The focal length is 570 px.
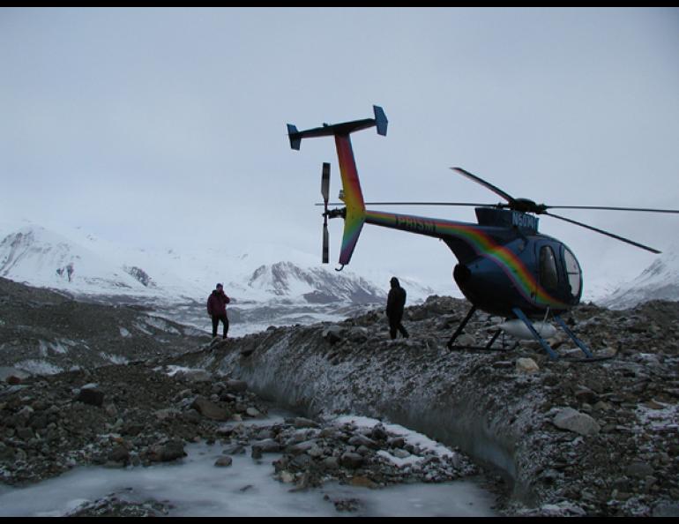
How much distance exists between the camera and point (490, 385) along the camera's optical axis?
27.9 ft

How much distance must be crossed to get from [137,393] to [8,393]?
2.26 m

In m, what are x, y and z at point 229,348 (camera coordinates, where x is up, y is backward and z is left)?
(-2.48, -16.50, 3.17)

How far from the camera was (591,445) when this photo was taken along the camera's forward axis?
6242 mm

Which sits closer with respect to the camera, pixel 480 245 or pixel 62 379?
pixel 480 245

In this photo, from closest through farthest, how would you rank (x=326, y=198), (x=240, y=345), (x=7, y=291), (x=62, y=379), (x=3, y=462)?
(x=3, y=462), (x=326, y=198), (x=62, y=379), (x=240, y=345), (x=7, y=291)

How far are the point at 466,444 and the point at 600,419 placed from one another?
188 cm

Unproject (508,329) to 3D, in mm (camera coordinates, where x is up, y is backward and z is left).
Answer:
(-1189, -10070, -2976)

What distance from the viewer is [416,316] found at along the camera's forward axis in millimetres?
18672

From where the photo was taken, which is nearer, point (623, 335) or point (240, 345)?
point (623, 335)

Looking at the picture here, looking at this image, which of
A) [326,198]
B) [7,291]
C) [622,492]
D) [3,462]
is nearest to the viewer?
[622,492]

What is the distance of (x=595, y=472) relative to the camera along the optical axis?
227 inches

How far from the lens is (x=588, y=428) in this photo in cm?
654

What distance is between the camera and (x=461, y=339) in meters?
11.9

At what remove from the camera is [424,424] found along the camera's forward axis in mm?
8914

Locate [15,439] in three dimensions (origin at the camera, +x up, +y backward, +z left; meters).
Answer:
(-2.43, -7.81, 4.43)

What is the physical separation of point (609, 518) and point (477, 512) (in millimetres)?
1365

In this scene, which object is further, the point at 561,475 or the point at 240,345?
the point at 240,345

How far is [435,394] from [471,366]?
2.56ft

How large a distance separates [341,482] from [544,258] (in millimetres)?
6017

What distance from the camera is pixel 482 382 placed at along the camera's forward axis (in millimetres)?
8703

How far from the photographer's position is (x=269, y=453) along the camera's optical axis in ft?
26.3

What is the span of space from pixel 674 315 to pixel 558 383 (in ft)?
40.5
